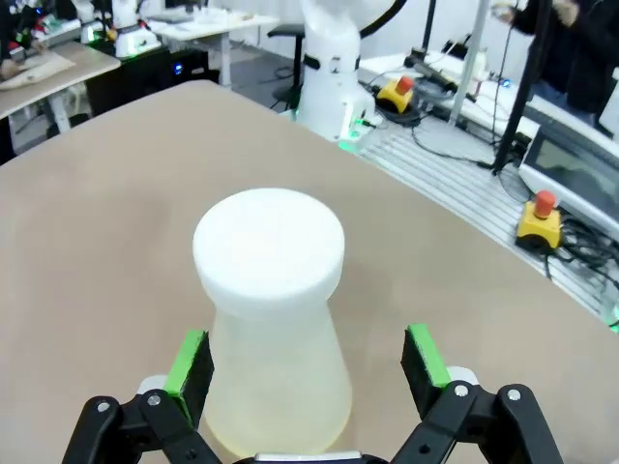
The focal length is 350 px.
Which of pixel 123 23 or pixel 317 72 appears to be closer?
pixel 317 72

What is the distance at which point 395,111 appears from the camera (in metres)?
0.863

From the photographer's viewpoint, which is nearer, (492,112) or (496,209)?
(496,209)

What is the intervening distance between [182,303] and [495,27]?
2.568 metres

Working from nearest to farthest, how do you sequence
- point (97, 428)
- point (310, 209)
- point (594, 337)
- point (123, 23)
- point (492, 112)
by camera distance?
point (97, 428) < point (310, 209) < point (594, 337) < point (492, 112) < point (123, 23)

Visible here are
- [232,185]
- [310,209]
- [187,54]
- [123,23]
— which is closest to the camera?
[310,209]

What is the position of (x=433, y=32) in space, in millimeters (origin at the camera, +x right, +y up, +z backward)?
(945, 1543, -2187)

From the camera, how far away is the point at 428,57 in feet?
3.906

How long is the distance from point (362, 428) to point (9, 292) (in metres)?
0.372

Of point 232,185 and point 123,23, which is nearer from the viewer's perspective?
point 232,185

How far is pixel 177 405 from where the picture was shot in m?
0.097

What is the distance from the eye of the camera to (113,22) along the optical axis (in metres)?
1.177

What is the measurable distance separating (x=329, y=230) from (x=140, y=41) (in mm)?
1666

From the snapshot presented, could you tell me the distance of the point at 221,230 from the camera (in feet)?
0.372

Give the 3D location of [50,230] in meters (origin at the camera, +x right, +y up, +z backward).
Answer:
(-0.310, 0.009, -0.342)

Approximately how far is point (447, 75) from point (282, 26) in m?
1.879

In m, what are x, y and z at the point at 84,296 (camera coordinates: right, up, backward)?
(-0.213, -0.056, -0.285)

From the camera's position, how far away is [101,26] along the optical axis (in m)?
1.599

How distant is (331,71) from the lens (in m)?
0.635

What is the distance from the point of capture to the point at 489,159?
767mm

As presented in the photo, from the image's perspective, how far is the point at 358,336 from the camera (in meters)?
0.277

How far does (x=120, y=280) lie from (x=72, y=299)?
55mm

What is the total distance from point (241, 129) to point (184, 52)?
7.585 feet
